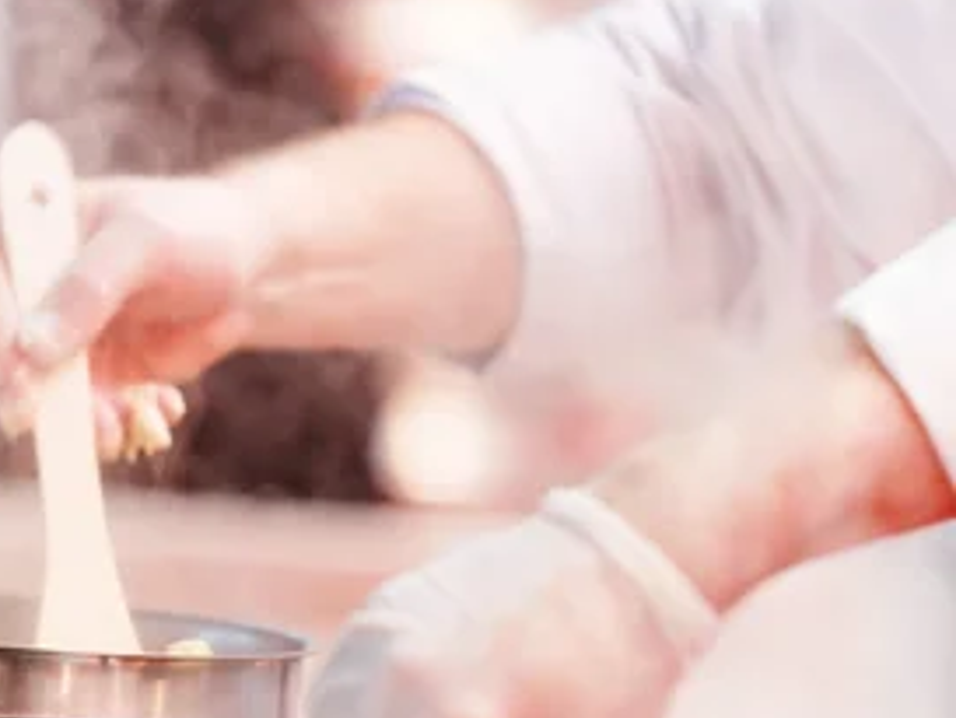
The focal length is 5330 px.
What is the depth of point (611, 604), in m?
1.96
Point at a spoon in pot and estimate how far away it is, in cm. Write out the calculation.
Position in the image: (61, 411)
Endpoints: (33, 124), (89, 649)
Span in the image = √((89 - 33)² + (649 - 124)²) = 528 px
Physical span ≈ 22.0 cm
Depth = focal length × physical span / span in the image = 5330 × 22.0 / 528 = 222.1 cm
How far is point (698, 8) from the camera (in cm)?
271.3
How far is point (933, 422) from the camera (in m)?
2.08
